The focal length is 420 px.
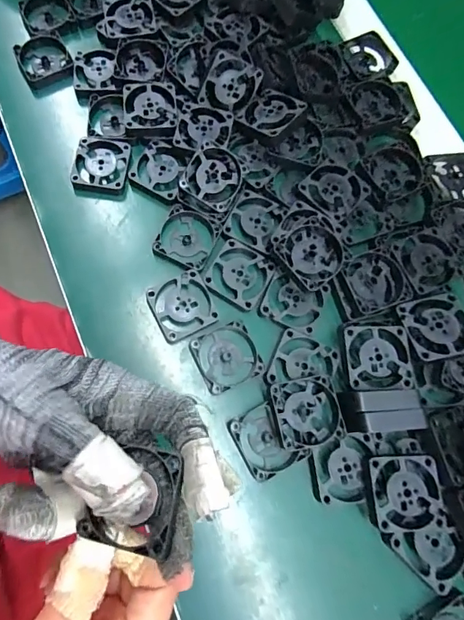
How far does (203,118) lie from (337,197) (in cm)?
11.5

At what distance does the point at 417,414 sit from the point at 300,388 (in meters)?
0.07

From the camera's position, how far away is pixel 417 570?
0.927ft

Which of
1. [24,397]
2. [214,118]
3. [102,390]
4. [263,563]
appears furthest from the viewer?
[214,118]

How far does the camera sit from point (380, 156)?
331 millimetres

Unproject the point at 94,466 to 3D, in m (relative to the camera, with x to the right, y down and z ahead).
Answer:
(-0.056, 0.061, 0.168)

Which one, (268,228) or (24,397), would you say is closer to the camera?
(24,397)

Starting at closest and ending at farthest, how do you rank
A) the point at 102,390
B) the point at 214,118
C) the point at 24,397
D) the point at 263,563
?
1. the point at 24,397
2. the point at 102,390
3. the point at 263,563
4. the point at 214,118

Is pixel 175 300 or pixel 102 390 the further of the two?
pixel 175 300

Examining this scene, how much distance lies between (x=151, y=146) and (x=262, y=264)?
4.84 inches

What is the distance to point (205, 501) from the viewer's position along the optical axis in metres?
0.18

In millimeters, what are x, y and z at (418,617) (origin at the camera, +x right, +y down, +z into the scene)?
(105, 177, 284)

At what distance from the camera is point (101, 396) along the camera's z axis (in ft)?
0.64

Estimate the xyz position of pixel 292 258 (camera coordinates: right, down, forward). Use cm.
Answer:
(3.8, -3.7, 29.5)

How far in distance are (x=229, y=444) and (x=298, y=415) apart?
0.05 meters

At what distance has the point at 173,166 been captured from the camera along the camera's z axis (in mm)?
306

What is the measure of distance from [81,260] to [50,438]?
0.16 m

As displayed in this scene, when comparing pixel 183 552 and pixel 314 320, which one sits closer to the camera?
pixel 183 552

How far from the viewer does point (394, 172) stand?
33.2cm

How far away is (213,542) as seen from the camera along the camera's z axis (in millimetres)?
272

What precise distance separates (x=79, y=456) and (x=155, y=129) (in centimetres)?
23.9

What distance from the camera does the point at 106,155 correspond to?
0.30 metres

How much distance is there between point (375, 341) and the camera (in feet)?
0.96
